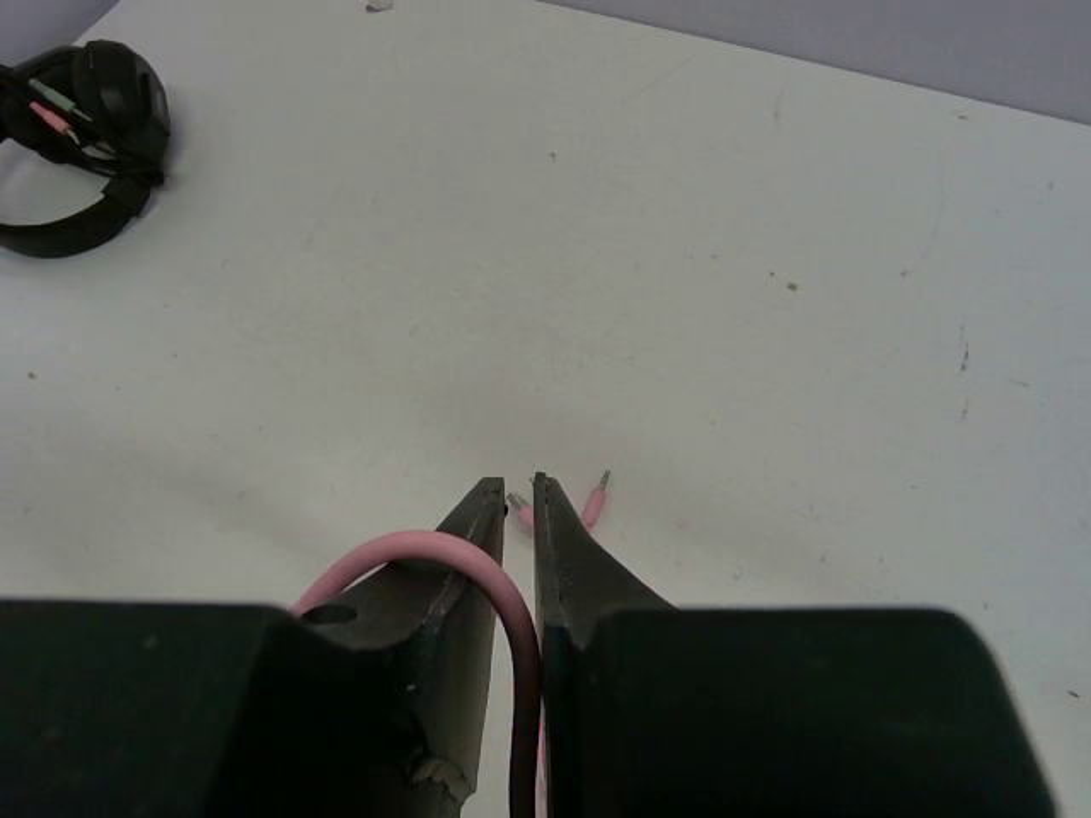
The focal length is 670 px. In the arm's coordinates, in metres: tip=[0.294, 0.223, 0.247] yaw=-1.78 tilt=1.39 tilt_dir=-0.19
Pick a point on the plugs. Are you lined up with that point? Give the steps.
Plugs: pixel (594, 501)
Spot straight below the gripper: (582, 661)
Offset right in the image ≈ 0.008 m
Offset up in the image ≈ 0.087 m
Image right, in the arm's axes = (cos(yaw), sin(yaw)) = (cos(-1.78), sin(-1.78)) = (-0.208, -0.978)
Image up, in the arm's axes = (-sin(yaw), cos(yaw)) = (0.978, -0.208)
Move = offset right * image right + offset up * image up = 0.008 * (-0.208, -0.978) + 0.087 * (0.978, -0.208) = (0.083, -0.026) m
Target = tip + move = (0.294, 0.223) + (0.083, -0.026) = (0.377, 0.197) m
Distance to move = sqrt(0.083^2 + (-0.026)^2) = 0.087 m
Lined up (within 0.02 m)? 0.087 >= 0.02, so no
